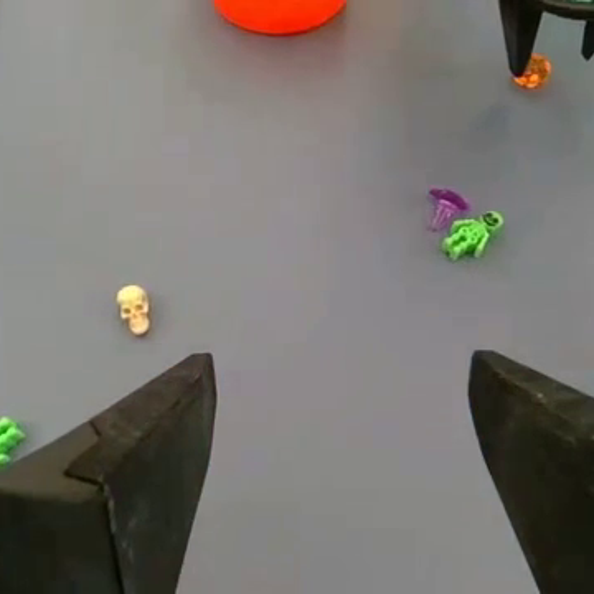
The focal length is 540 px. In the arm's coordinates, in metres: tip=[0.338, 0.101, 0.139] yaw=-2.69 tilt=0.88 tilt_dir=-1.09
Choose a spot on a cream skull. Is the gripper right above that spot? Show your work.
Cream skull: at (134, 304)
Where the gripper would land: (329, 498)
Error right in the image ≈ -0.091 m
Error up in the image ≈ 0.087 m
Image right, in the arm's axes = (cos(yaw), sin(yaw)) = (cos(-2.69), sin(-2.69)) = (-0.900, -0.436)
Image up, in the arm's axes = (-sin(yaw), cos(yaw)) = (0.436, -0.900)
Move = error right × image right + error up × image up = -0.091 × (-0.900, -0.436) + 0.087 × (0.436, -0.900) = (0.120, -0.039) m
New position = tip + move = (0.338, 0.101) + (0.120, -0.039) = (0.458, 0.062) m
Length of the move = √(0.120² + (-0.039)²) = 0.126 m
Lined up (within 0.02 m)? 0.126 ≥ 0.02, so no
